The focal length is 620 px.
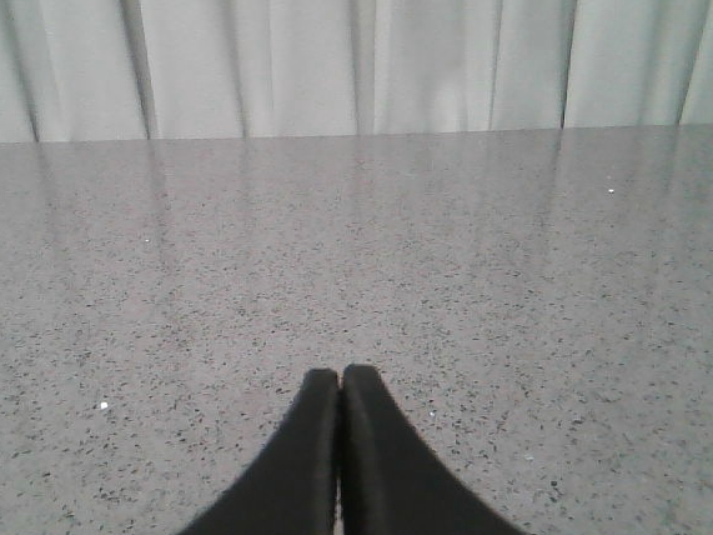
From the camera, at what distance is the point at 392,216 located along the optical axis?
0.50m

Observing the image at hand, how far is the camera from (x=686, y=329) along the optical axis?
342 millimetres

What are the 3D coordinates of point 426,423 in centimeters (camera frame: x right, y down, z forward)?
(3.1, 6.8, 27.5)

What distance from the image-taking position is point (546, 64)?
0.72 meters

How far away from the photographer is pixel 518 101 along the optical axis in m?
0.74

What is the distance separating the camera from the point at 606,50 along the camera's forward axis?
0.72 meters

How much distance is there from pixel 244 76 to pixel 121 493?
56.8 cm

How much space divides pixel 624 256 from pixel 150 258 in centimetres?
32.6

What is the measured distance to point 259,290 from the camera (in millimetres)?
386

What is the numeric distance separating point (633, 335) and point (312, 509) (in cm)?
30.7

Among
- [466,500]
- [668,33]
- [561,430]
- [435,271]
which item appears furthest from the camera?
[668,33]

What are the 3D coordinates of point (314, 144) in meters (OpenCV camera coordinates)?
(-0.049, -0.140, 0.699)

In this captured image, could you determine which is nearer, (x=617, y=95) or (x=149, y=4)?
(x=149, y=4)

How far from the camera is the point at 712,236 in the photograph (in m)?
0.45

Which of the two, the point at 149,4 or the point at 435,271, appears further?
the point at 149,4

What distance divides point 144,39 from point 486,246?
471mm

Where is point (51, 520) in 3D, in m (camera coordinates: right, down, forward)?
(-0.111, 0.092, 0.227)

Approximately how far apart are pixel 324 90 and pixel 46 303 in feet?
1.44

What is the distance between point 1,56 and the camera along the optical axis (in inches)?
26.78

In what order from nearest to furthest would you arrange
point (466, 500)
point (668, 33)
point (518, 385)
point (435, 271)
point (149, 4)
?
point (466, 500) → point (518, 385) → point (435, 271) → point (149, 4) → point (668, 33)

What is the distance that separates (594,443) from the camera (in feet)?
0.86

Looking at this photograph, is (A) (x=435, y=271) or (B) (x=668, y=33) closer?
(A) (x=435, y=271)

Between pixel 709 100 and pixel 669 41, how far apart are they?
9.0 cm
